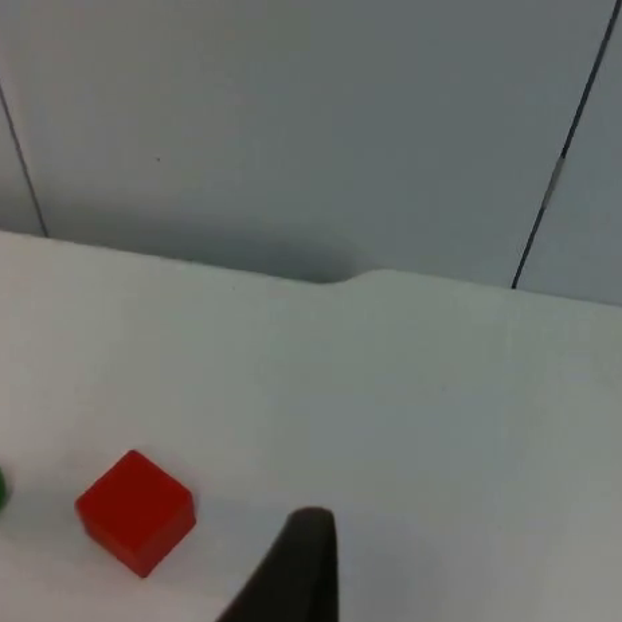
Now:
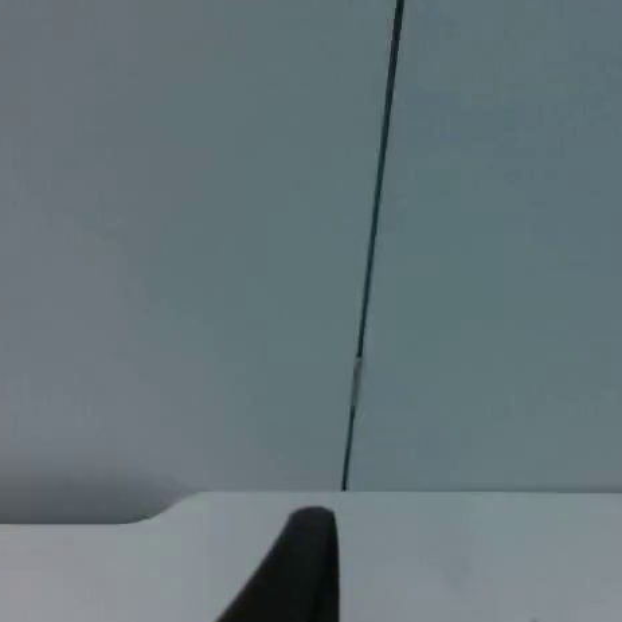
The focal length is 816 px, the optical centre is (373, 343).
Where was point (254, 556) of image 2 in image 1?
[427, 331]
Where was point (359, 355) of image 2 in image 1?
[563, 155]
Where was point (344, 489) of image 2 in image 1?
[514, 287]
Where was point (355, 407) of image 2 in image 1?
[545, 207]
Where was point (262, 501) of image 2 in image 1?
[437, 286]
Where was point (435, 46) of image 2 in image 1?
out of view
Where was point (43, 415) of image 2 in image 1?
[263, 172]
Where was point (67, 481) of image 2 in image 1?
[270, 239]
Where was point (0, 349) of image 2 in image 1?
[239, 102]
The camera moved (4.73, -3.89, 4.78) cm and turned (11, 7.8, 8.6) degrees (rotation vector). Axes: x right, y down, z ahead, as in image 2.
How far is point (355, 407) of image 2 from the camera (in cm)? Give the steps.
In image 1: (545, 207)
Lens distortion: small
With the camera's turn undone = (545, 207) rotated by (-11, -7.8, -8.6) degrees = (420, 350)
Shift in x = 420 − 355 = 65 px
Pixels from centre = 420 − 373 = 47 px
Depth = (focal length × move right − pixels from centre × move ahead) ÷ shift = (816 × 4.73 − 47 × 4.78) ÷ 65 = (3859.68 − 224.66) ÷ 65 = 3635.02 ÷ 65 = 55.9 cm
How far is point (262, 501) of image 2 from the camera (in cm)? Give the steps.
In image 1: (437, 286)
Lens distortion: small
With the camera's turn undone = (437, 286) rotated by (-11, -7.8, -8.6) degrees = (328, 442)
Shift in x = 328 − 262 = 66 px
Pixels from centre = 328 − 373 = -45 px
Depth = (focal length × move right − pixels from centre × move ahead) ÷ shift = (816 × 4.73 − (-45) × 4.78) ÷ 66 = (3859.68 − (-215.1)) ÷ 66 = 4074.78 ÷ 66 = 61.7 cm
